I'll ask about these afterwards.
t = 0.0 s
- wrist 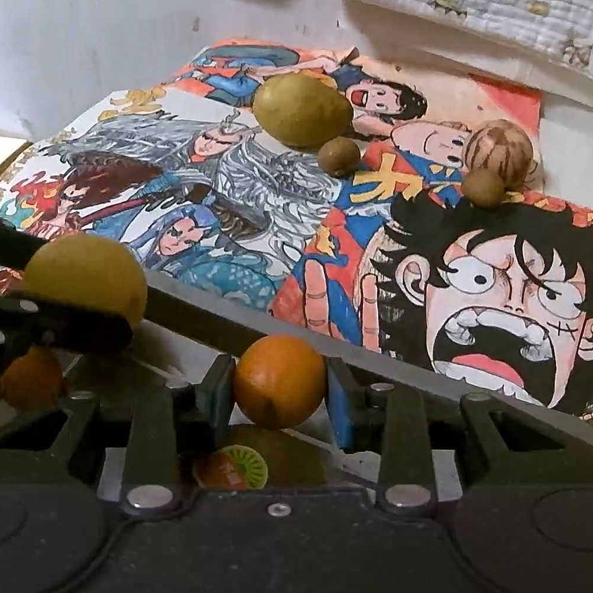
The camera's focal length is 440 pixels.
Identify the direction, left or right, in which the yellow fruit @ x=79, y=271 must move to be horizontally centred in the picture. right
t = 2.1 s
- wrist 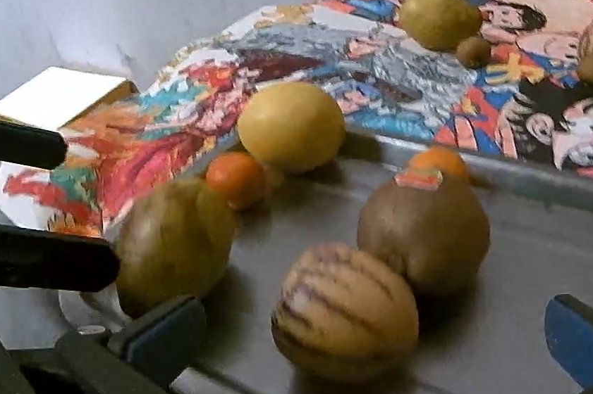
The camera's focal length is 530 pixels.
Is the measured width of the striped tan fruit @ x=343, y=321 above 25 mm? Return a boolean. true
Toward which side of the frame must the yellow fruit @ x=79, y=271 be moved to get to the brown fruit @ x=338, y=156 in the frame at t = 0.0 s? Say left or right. right
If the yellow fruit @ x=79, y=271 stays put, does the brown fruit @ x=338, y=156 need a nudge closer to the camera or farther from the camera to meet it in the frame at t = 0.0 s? closer
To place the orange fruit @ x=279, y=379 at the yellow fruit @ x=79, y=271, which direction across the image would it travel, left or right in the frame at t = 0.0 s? left
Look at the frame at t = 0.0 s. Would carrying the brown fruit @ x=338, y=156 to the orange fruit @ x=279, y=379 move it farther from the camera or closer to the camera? closer
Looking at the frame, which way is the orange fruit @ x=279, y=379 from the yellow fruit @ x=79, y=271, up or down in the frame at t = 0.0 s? down
